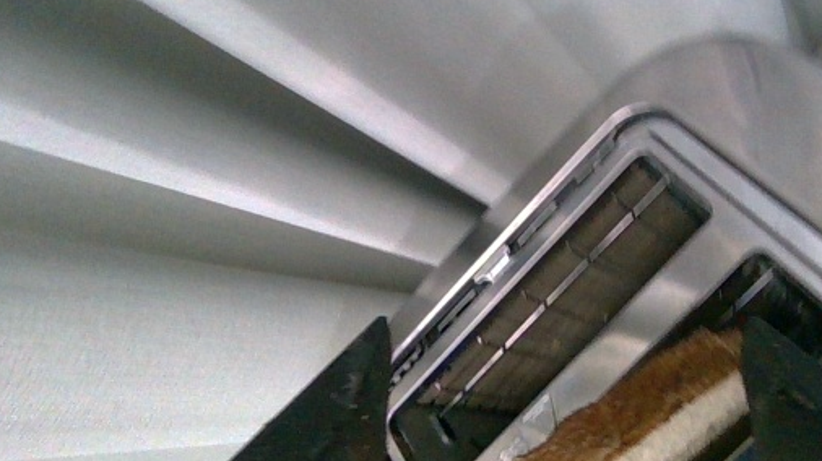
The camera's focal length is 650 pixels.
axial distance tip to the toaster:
0.102 m
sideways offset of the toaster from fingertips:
right 0.065 m
